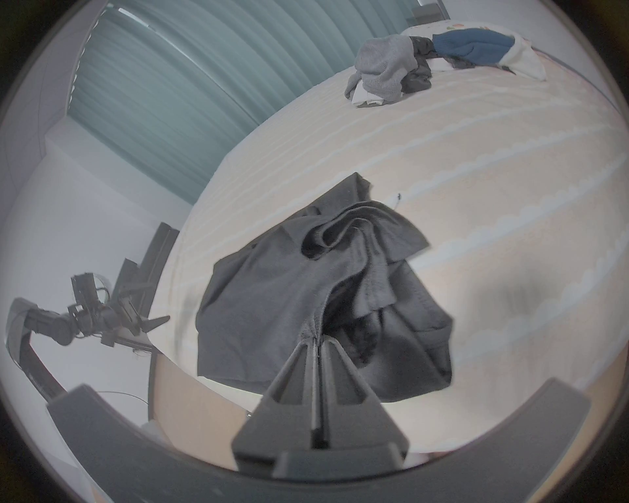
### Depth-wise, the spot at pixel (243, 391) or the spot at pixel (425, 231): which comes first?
The spot at pixel (425, 231)

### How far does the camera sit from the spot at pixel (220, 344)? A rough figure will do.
7 inches

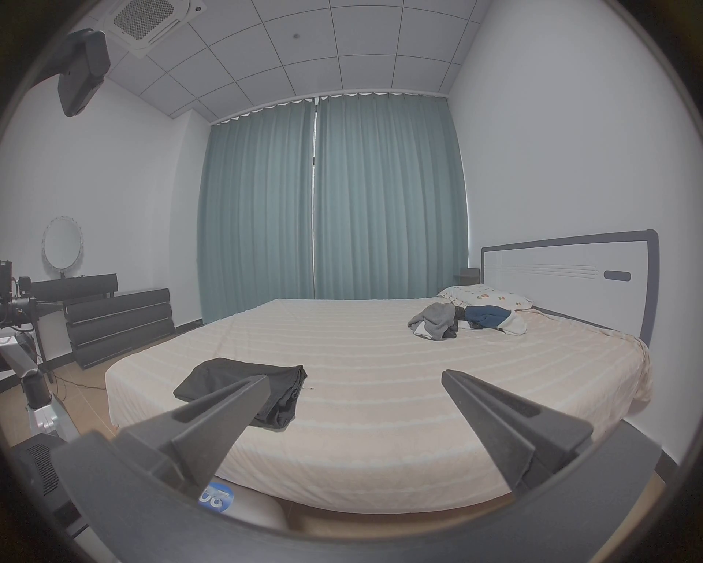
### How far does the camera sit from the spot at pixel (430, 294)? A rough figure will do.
77 inches

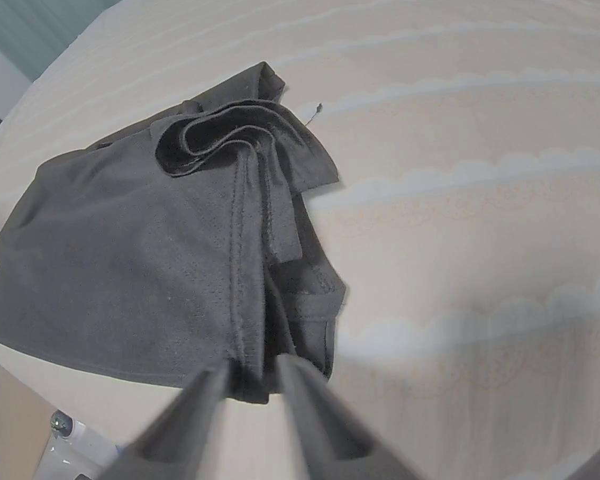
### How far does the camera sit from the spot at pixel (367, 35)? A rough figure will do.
8 inches

